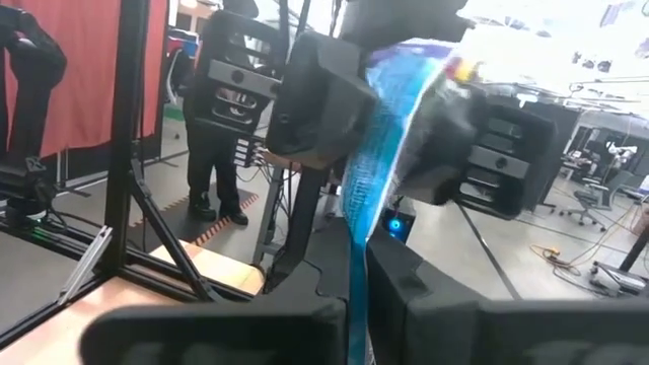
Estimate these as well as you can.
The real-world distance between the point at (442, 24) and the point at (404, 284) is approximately 6.7in.
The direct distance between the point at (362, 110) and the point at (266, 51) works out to 3.7in.
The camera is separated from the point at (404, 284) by 2.6in.
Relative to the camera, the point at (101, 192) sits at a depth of 104.8in.
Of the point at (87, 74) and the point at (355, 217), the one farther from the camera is the point at (87, 74).
